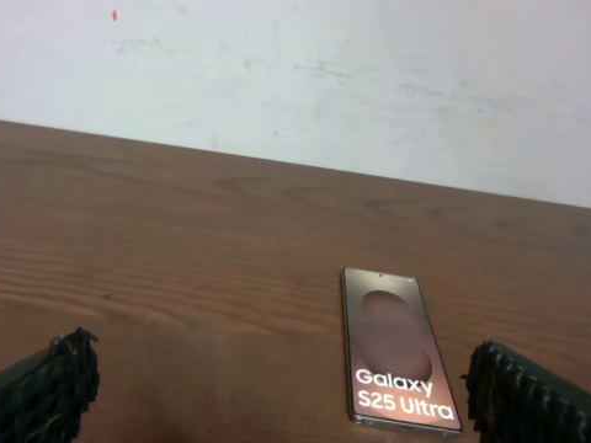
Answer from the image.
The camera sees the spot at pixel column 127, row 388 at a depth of 25.7 cm.
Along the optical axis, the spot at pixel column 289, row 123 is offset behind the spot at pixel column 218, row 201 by 10.5 cm.
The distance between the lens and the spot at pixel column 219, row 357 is 29.2 cm.
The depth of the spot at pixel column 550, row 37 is 54.8 cm.
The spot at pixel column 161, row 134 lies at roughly 58.0 cm from the camera.
